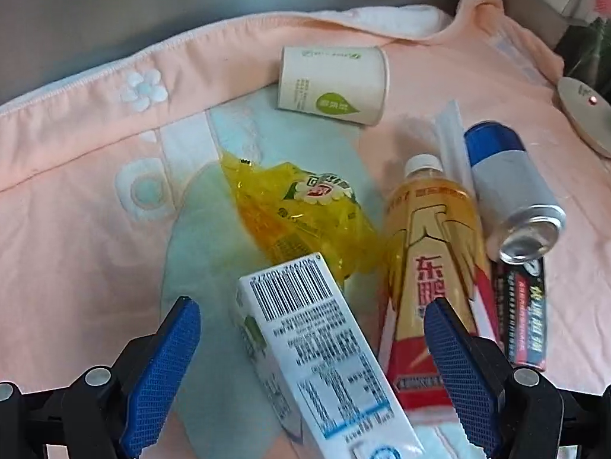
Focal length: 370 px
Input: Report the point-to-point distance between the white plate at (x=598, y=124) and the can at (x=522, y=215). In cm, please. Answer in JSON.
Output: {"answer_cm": 47.7}
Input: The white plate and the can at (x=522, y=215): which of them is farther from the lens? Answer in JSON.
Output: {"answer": "white plate"}
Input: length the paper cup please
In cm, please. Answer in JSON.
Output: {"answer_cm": 8.4}
